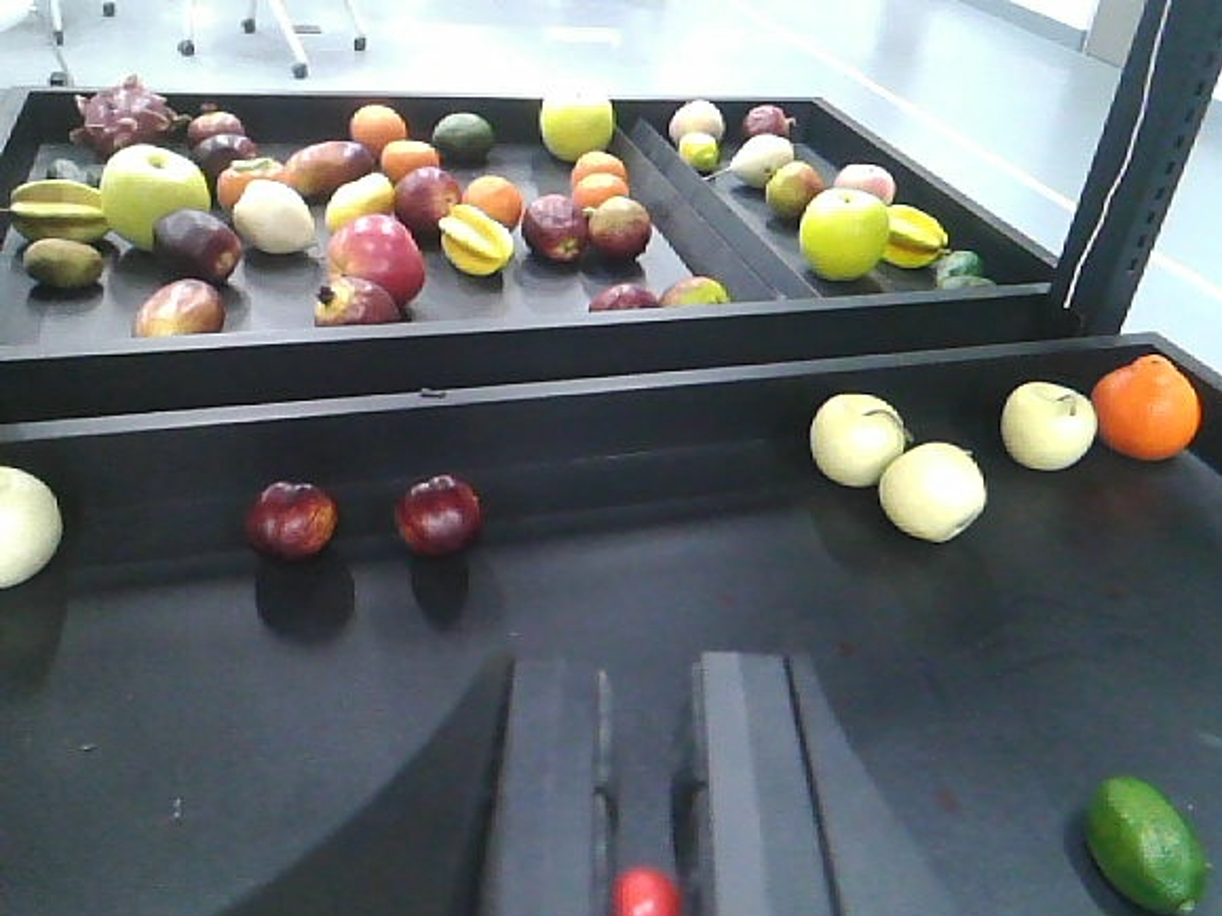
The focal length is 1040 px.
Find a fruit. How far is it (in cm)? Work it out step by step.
Location: (1147, 402)
Edges: (1126, 366), (1168, 456)
Size in the image = sqrt((1168 - 1126)^2 + (456 - 366)^2) = 99 px
Real size: about 9.2 cm
Distance = focal length * real size / size in the image = 1040 * 9.2 / 99 = 96.6 cm
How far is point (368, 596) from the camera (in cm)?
74.9
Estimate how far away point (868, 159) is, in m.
1.536
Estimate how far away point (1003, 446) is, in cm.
100.5
